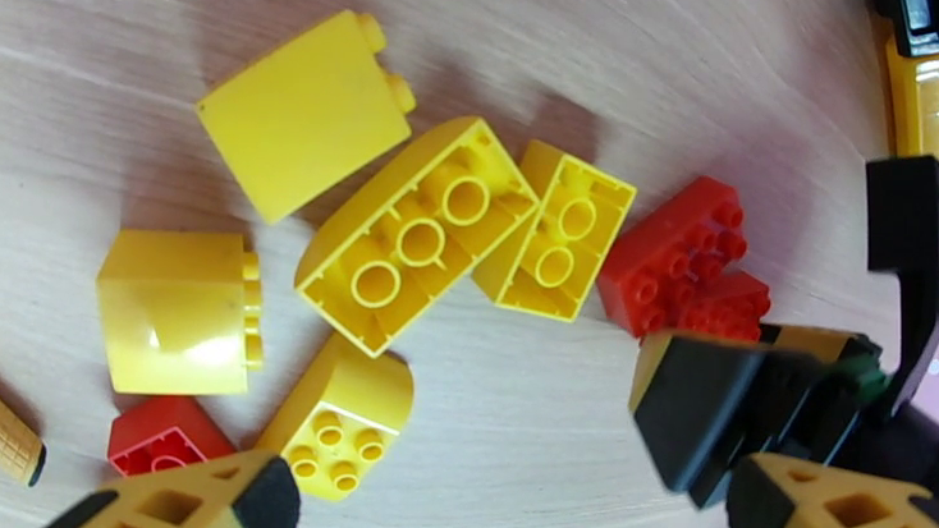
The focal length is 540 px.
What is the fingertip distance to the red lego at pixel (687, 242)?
5 in
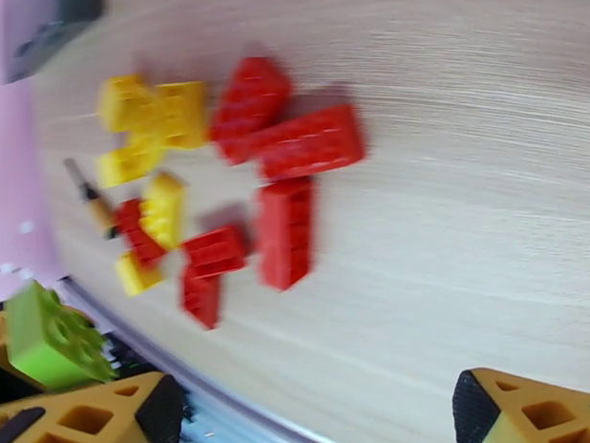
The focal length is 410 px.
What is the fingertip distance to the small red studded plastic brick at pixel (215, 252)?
8 in
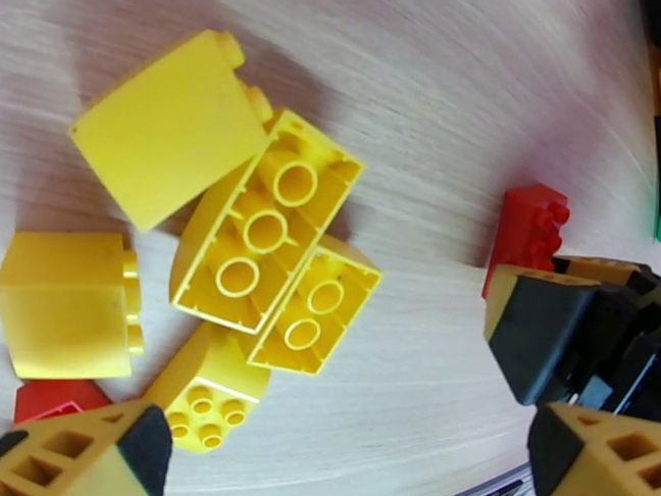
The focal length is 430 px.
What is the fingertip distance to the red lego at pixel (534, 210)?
5 in
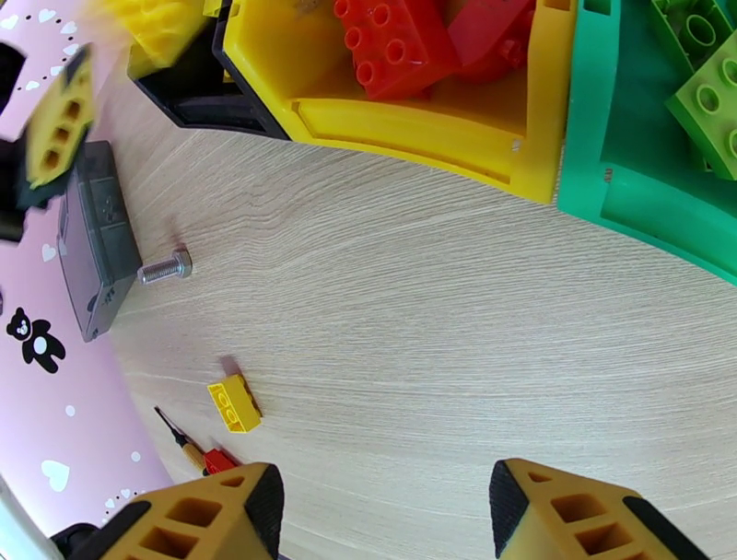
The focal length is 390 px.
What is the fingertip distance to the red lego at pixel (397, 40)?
5 in
